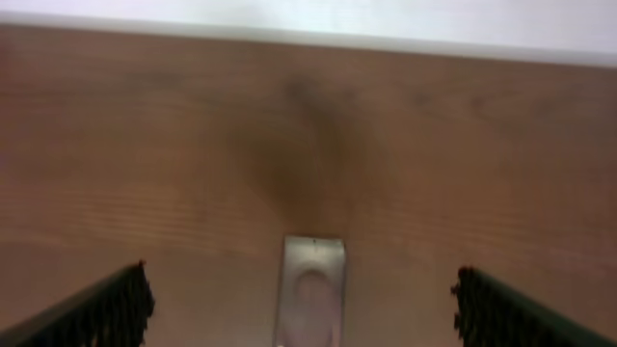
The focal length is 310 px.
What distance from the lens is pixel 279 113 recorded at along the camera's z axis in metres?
0.458

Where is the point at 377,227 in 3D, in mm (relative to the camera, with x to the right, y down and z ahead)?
(87, 70, 407)

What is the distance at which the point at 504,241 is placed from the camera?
1.347 feet

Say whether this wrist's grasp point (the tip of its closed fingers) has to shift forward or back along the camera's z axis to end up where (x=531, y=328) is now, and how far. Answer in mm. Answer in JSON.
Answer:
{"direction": "back", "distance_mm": 28}

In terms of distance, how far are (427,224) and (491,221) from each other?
89 millimetres

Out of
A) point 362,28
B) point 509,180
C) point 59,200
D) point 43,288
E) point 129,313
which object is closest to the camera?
point 129,313

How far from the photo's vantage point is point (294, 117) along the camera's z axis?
0.457 m

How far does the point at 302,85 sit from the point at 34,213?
39.2 cm

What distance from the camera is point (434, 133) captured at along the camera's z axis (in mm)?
461

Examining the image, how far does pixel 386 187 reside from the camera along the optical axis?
16.82 inches

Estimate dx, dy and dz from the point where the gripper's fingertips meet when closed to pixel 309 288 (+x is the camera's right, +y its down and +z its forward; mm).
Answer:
(0, 105, 283)

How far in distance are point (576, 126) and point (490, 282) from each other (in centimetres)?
54.8

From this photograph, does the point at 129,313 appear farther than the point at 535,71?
No

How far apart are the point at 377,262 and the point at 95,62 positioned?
0.503 m

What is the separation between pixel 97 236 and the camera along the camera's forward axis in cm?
38.4

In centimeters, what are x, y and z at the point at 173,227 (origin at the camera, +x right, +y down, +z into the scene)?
(-17.3, 6.8, 39.3)

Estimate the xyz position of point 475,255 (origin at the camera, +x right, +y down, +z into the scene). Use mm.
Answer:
(213, 106, 402)

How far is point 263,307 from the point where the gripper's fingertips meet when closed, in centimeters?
30.4

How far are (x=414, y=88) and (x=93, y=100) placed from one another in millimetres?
477

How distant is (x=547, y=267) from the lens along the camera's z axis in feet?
1.320

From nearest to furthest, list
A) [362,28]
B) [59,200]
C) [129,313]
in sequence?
1. [129,313]
2. [59,200]
3. [362,28]

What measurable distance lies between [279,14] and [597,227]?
0.544 metres

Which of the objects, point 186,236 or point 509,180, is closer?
point 186,236

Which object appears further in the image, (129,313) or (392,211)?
(392,211)

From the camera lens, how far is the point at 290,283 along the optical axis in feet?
1.242

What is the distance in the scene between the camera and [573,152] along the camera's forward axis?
0.464 m

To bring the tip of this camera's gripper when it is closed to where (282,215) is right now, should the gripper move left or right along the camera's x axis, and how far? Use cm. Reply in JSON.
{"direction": "left", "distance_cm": 3.5}
